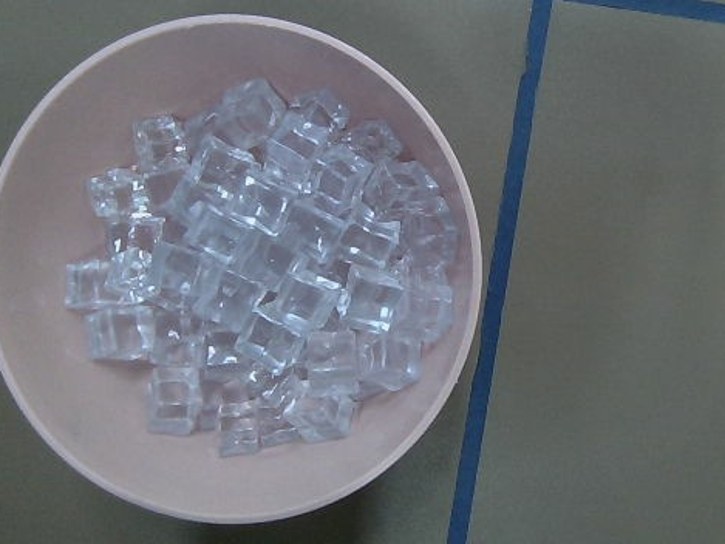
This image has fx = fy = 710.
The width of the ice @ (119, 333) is 3.0 cm.
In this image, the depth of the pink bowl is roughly 31.2 cm.
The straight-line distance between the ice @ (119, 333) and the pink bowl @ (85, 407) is 3.6 cm.
